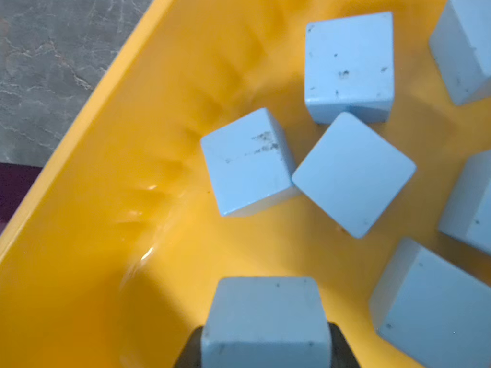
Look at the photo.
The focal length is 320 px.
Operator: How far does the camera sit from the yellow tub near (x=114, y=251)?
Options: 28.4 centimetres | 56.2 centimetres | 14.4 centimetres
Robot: 14.4 centimetres
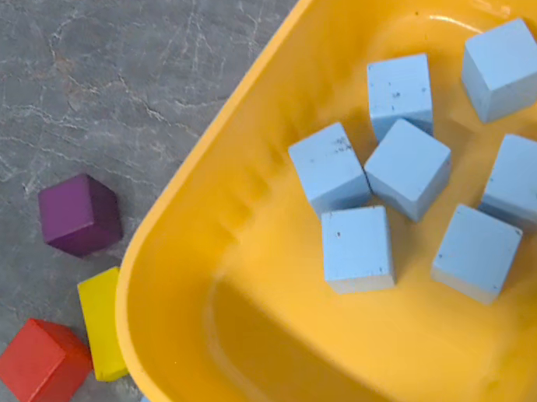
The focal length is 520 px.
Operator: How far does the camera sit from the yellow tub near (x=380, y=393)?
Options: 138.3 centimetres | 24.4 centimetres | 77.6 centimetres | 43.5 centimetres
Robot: 24.4 centimetres
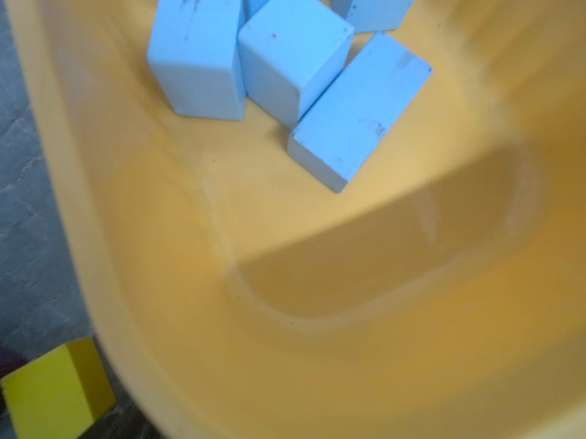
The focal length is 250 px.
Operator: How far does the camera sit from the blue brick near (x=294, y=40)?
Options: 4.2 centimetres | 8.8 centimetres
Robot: 8.8 centimetres
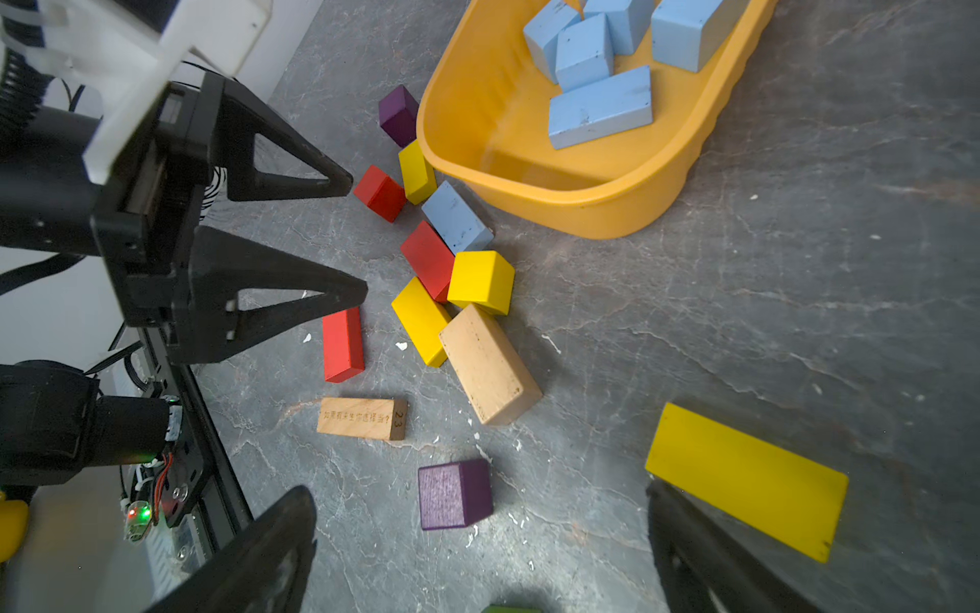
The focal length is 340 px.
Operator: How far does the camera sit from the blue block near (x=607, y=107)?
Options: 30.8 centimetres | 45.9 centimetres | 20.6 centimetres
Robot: 20.6 centimetres
